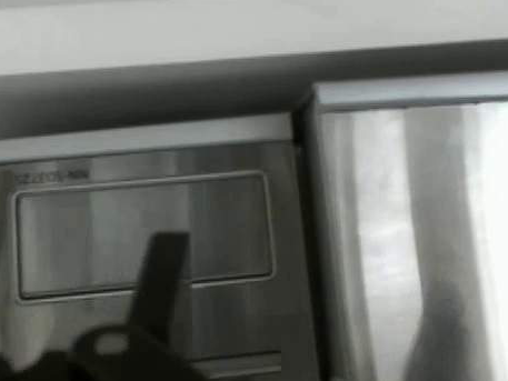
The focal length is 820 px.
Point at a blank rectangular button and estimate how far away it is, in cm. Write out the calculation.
Position in the image: (90, 228)
Endpoints: (19, 246), (268, 223)
Size in pixels = √((268 - 19)² + (246 - 223)²) = 250 px
Real size ≈ 6.7 cm
Depth = focal length × real size / size in pixels = 820 × 6.7 / 250 = 22.0 cm
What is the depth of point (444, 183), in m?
0.218
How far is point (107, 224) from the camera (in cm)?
21.9
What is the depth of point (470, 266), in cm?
21.6
